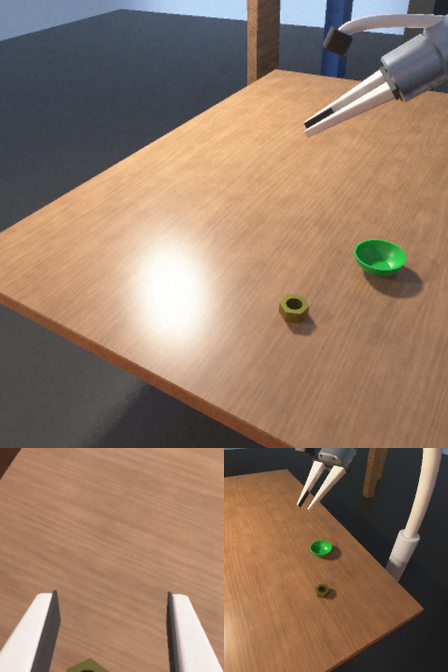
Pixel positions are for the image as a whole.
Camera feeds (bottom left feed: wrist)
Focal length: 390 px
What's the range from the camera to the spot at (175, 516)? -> About 0.409 meters from the camera.
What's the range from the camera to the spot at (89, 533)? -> About 0.411 meters from the camera.
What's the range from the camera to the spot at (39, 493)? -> About 0.435 meters from the camera.
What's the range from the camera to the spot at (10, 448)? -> About 0.991 meters from the camera.
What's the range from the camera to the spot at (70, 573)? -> About 0.397 meters from the camera.
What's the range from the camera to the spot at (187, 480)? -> About 0.423 meters from the camera.
